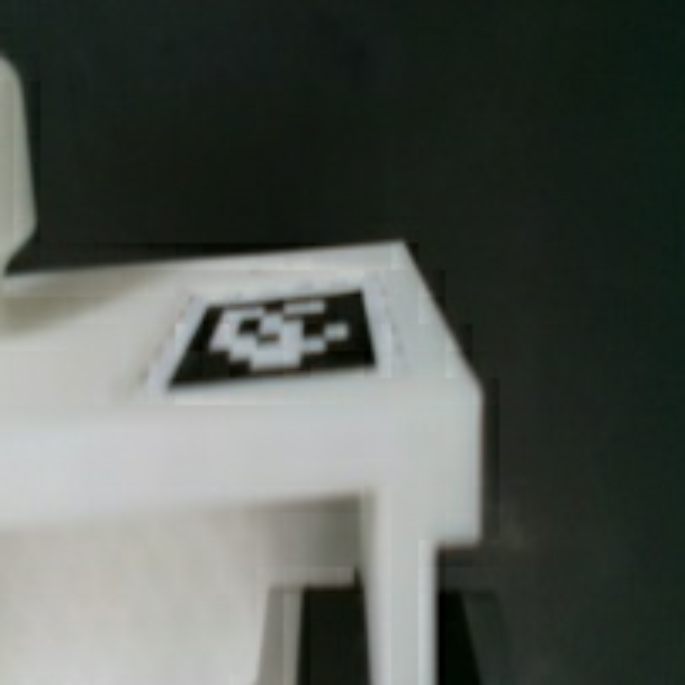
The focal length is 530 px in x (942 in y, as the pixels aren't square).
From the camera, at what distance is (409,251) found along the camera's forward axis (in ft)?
0.45

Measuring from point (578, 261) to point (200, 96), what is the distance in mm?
98

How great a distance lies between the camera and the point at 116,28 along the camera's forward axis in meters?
0.13

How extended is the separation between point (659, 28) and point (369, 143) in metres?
0.07

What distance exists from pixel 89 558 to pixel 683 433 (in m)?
0.15

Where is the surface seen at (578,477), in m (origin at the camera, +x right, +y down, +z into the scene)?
(0.065, 0.021, 0.148)

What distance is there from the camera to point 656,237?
0.448 feet

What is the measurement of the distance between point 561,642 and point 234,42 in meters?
0.13

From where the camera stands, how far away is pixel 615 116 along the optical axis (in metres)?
0.13

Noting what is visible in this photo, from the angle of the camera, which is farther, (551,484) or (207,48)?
(551,484)

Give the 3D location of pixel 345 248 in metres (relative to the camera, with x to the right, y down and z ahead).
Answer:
(0.001, -0.014, 0.136)

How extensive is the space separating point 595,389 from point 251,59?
0.10 meters

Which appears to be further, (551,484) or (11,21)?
(551,484)

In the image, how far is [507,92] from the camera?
5.09 inches

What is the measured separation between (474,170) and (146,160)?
8.1 centimetres

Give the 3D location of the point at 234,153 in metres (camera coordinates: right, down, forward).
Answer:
(-0.027, -0.026, 0.131)

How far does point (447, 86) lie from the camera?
0.423ft

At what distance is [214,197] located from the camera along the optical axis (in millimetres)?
133

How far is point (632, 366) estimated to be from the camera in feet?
0.47

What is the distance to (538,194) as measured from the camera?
0.13 meters
